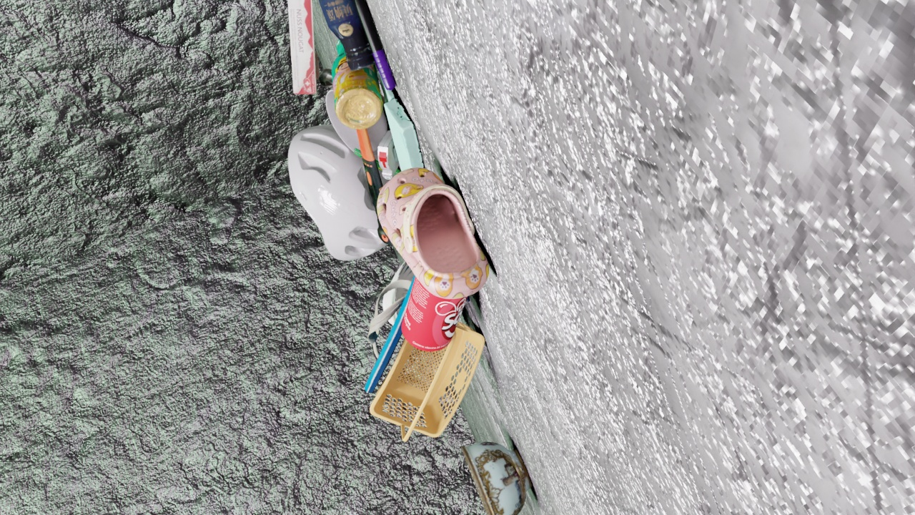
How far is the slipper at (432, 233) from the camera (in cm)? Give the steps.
Edges: (394, 175), (476, 292)
True size across the view ≈ 15.7 cm
Apparent size = √((476 − 394)² + (292 − 175)²) = 143 px
Focal length ≈ 660 px
Distance from the camera = focal length × true size / apparent size = 660 × 15.7 / 143 = 72.5 cm
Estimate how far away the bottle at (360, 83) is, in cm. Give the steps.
Edges: (341, 43), (349, 128)
True size across the view ≈ 12.8 cm
Apparent size = √((349 − 341)² + (128 − 43)²) = 85 px
Distance from the camera = focal length × true size / apparent size = 660 × 12.8 / 85 = 99.4 cm
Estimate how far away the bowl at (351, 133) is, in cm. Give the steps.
Edges: (325, 101), (388, 129)
True size across the view ≈ 12.5 cm
Apparent size = √((388 − 325)² + (129 − 101)²) = 69 px
Distance from the camera = focal length × true size / apparent size = 660 × 12.5 / 69 = 119.6 cm
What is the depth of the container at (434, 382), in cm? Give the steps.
Edges: (463, 324), (401, 439)
True size across the view ≈ 20.6 cm
Apparent size = √((463 − 401)² + (439 − 324)²) = 131 px
Distance from the camera = focal length × true size / apparent size = 660 × 20.6 / 131 = 103.8 cm
